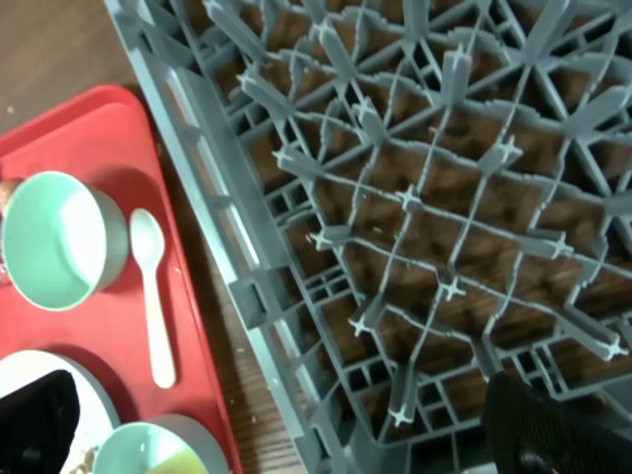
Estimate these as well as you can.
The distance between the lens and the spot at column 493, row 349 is 12 in.
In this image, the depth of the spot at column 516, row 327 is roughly 12 in.
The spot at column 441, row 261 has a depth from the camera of 12 in.
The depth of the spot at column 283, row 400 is 9 in.
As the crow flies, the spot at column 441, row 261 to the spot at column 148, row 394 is 11 in.
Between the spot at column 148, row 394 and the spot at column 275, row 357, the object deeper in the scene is the spot at column 148, row 394.
